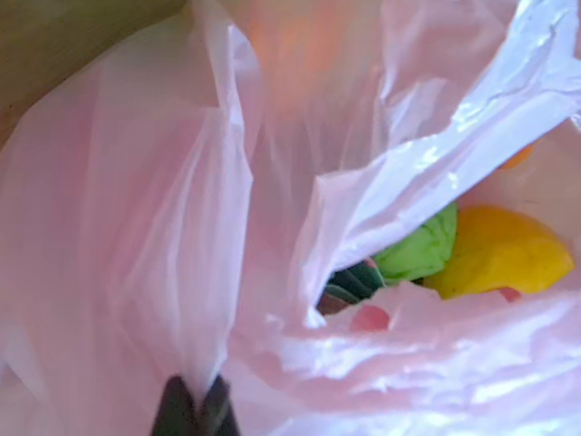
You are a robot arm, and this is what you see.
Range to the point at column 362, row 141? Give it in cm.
12.8 cm
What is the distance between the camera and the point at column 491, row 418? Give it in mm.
130 mm
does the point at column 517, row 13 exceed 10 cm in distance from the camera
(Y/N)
Y
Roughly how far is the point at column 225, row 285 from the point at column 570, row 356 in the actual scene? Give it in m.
0.082 m
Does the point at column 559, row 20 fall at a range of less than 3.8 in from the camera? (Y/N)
N
